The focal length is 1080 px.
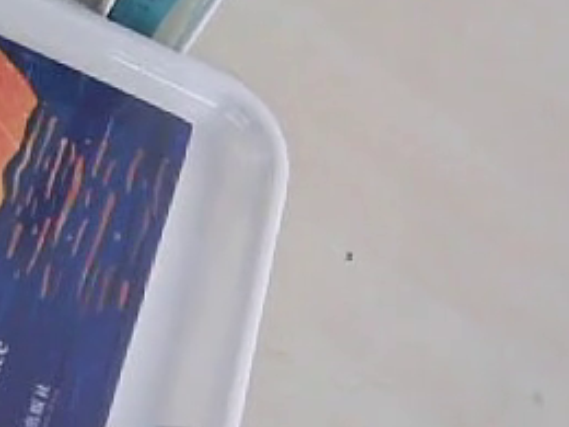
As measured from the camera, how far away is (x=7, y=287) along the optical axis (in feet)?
0.941

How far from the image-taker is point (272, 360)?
329 millimetres

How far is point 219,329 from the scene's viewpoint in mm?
321

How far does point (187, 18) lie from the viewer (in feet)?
1.180

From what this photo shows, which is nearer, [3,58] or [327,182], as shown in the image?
[3,58]

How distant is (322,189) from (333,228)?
1.5 centimetres

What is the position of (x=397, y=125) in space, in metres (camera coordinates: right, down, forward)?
(0.040, -0.032, 0.399)

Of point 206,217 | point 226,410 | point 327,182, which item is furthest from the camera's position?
point 327,182

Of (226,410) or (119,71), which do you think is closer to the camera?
(226,410)

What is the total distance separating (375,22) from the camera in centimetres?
42.0

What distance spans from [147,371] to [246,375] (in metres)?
0.031

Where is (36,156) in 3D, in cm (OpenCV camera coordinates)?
(-7.2, -1.7, 30.9)

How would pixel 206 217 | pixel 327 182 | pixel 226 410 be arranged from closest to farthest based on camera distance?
1. pixel 226 410
2. pixel 206 217
3. pixel 327 182

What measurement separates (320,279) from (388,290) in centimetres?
2.5

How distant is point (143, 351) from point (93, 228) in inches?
1.51

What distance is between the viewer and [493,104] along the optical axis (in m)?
0.427

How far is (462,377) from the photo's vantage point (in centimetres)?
35.9

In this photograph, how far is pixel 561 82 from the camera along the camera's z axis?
0.451 m

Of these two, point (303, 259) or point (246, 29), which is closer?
point (303, 259)

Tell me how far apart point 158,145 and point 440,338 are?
113 mm

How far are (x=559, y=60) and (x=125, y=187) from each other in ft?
0.703

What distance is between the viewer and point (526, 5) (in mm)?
464

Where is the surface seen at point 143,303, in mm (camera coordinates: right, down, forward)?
(-41, 26, 310)
